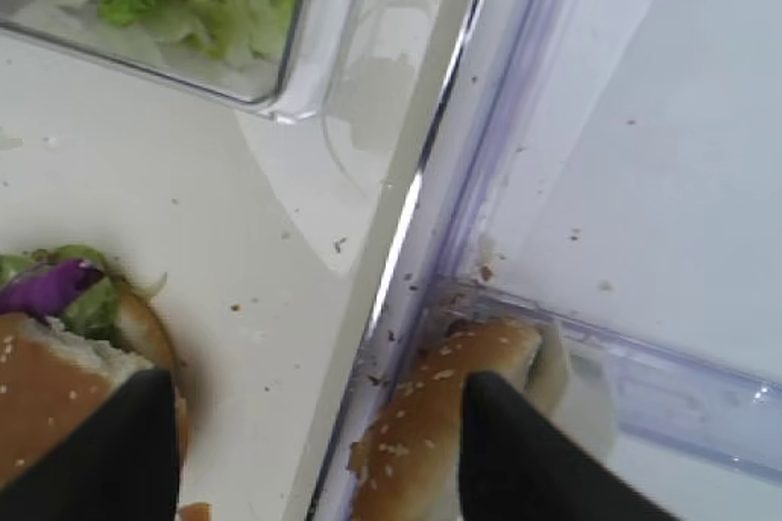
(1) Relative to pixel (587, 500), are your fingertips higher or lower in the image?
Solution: Higher
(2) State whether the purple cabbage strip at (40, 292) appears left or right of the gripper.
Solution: Left
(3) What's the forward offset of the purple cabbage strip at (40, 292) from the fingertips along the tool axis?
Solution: 117 millimetres
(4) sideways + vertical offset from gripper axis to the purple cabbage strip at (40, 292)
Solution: 89 millimetres left, then 34 millimetres down
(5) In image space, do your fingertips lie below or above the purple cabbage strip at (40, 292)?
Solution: Below
